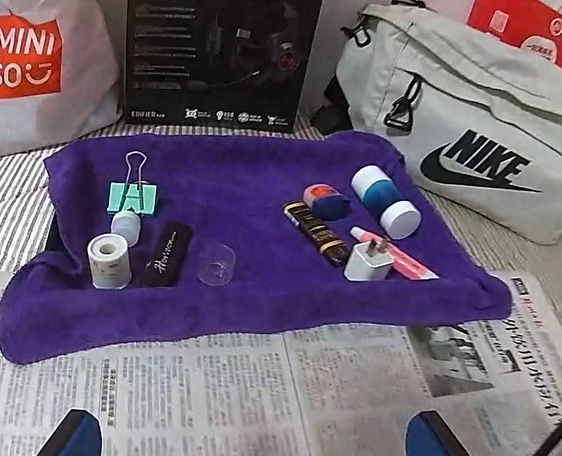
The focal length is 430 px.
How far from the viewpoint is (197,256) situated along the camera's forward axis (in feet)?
1.069

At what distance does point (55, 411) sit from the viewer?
0.686 feet

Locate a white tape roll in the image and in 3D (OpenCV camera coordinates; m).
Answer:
(109,262), at (-0.114, 0.021, 0.269)

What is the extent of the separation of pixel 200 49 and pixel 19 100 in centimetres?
20.2

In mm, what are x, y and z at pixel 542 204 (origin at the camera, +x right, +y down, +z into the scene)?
(305, -40, 432)

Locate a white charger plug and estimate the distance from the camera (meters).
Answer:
[367,258], 0.319 meters

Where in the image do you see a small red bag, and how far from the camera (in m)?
(545, 40), 0.470 m

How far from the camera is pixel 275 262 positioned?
33.6cm

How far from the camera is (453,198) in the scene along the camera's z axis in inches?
18.69

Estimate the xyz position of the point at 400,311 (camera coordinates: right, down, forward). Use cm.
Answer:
(9.0, 6.0, 30.6)

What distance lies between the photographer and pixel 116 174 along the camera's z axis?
0.382 metres

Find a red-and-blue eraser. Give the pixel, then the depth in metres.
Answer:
(325,200), 0.386 metres

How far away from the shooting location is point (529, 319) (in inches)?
13.51

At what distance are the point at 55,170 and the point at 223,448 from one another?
278mm

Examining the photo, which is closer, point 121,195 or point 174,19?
point 121,195

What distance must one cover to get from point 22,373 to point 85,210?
15.2 centimetres

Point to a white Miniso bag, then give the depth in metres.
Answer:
(10,48), 0.323 metres

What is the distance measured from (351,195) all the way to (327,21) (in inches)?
10.48

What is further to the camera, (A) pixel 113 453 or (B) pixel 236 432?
(B) pixel 236 432

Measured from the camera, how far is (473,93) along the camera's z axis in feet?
1.396

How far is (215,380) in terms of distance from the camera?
0.250 m

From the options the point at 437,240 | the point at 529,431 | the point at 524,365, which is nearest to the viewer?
the point at 529,431

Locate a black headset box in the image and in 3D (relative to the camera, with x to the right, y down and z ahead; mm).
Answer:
[226, 33], at (-56, -219, 438)
